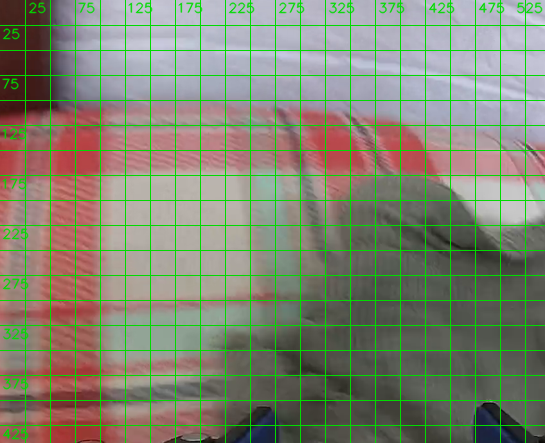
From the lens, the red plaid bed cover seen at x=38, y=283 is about 20cm away.
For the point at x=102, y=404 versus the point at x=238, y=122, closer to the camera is the point at x=102, y=404.
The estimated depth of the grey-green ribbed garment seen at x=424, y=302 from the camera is 20cm.
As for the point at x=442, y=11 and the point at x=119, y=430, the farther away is the point at x=442, y=11.
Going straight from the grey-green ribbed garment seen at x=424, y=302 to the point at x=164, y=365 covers 12cm.
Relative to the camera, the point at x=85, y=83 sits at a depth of 30cm.
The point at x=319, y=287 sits 23cm from the camera.
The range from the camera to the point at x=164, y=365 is 19cm.
